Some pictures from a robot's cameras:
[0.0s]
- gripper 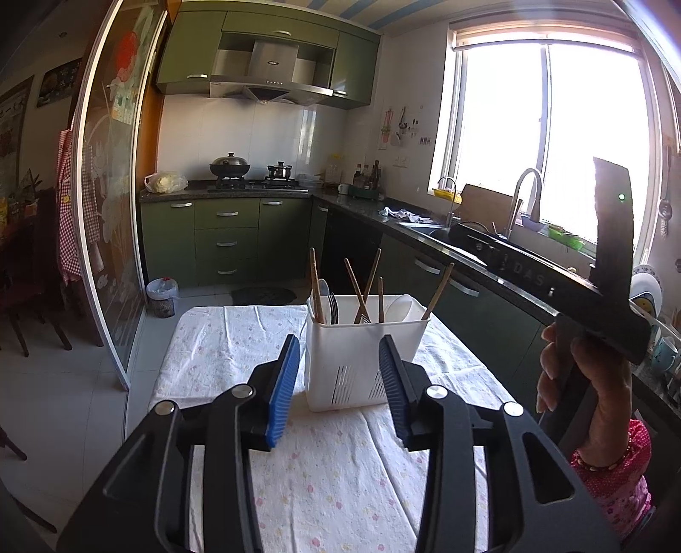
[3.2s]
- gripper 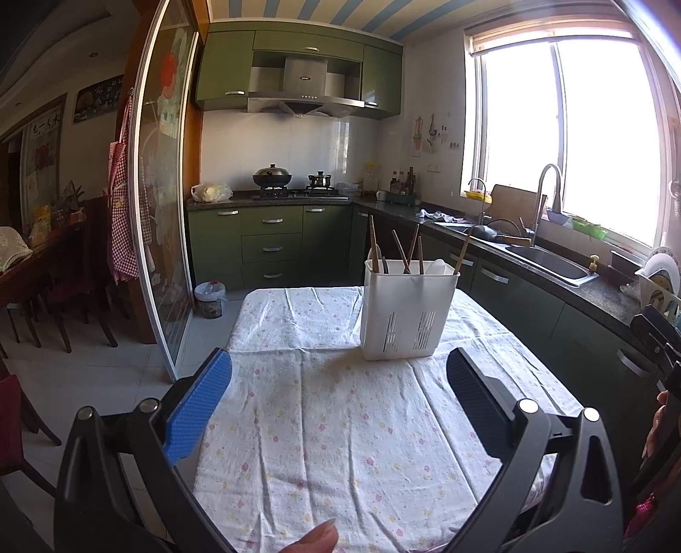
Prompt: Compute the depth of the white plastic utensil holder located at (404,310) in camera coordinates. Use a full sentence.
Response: The distance between the camera and the white plastic utensil holder located at (404,310) comes out to 38.4 cm.

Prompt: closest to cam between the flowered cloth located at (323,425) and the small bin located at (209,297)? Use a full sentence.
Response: Between the flowered cloth located at (323,425) and the small bin located at (209,297), the lens is nearest to the flowered cloth.

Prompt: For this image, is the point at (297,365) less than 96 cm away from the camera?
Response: Yes.

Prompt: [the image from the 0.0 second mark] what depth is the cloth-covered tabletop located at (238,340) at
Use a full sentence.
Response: The z-distance from the camera to the cloth-covered tabletop located at (238,340) is 44.8 cm.

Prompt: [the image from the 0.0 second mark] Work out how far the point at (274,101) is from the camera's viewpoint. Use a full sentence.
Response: The point at (274,101) lies at roughly 186.1 cm from the camera.

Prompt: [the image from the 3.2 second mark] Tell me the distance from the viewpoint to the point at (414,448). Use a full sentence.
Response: The image puts the point at (414,448) at a depth of 26.1 cm.

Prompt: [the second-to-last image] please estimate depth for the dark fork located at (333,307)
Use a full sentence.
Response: Along the camera's viewing axis, the dark fork located at (333,307) is 31.2 cm out.

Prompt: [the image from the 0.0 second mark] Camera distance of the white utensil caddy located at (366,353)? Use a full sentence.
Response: Measured from the camera, the white utensil caddy located at (366,353) is 29.5 cm away.

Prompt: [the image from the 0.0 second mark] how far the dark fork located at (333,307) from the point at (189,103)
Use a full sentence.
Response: distance from the dark fork located at (333,307) to the point at (189,103) is roughly 231.3 cm

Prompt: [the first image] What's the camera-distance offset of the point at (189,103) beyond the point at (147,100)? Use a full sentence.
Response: Seen from the camera, the point at (189,103) lies further off than the point at (147,100) by about 43.1 cm.

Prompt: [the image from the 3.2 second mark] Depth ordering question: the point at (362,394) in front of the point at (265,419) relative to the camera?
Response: No.

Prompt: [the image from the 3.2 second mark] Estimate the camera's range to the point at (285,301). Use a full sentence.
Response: The distance between the camera and the point at (285,301) comes out to 59.8 cm.

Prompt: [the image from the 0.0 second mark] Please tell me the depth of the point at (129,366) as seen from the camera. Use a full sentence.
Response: The depth of the point at (129,366) is 99.4 cm.

